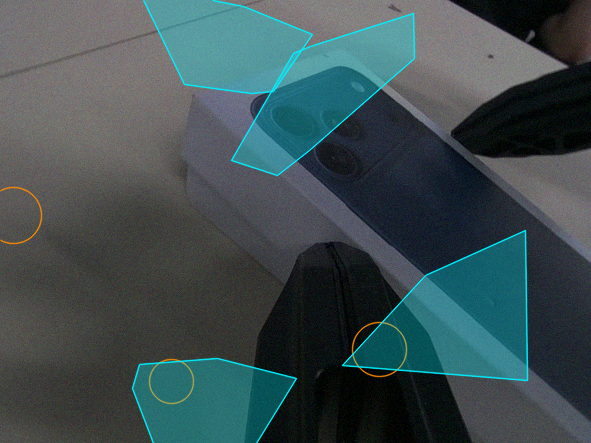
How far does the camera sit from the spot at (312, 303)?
approximately 0.067 meters
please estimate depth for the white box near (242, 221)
approximately 0.117 meters
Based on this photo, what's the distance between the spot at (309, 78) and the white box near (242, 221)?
approximately 0.062 meters
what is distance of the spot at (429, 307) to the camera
approximately 0.089 meters
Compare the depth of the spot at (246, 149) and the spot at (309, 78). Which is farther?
the spot at (309, 78)
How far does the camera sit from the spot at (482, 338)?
approximately 0.091 meters
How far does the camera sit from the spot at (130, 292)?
approximately 0.105 meters
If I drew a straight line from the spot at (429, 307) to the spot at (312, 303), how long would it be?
approximately 0.038 meters
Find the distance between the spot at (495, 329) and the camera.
approximately 0.095 meters
